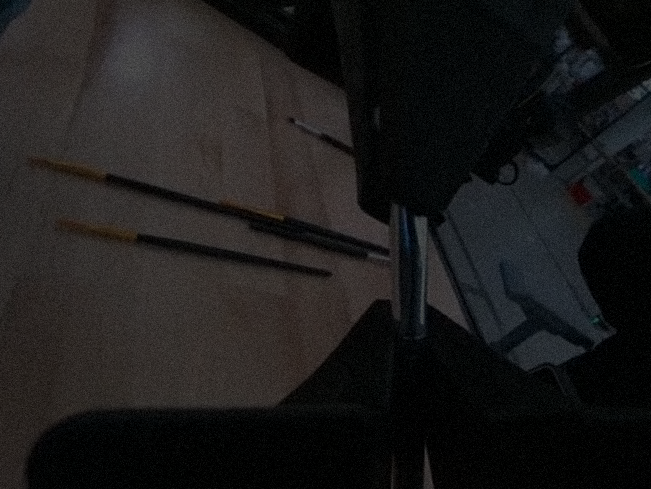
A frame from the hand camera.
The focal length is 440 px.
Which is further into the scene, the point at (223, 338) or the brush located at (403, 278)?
The point at (223, 338)
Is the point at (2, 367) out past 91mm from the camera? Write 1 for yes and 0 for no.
1
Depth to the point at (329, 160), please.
About 429mm
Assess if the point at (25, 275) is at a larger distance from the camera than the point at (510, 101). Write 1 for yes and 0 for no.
1
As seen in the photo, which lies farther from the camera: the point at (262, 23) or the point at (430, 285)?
The point at (262, 23)
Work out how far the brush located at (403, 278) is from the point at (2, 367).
About 162mm
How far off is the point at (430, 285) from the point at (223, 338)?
About 227mm
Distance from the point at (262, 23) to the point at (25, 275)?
About 408mm
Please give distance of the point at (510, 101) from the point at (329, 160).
About 362mm
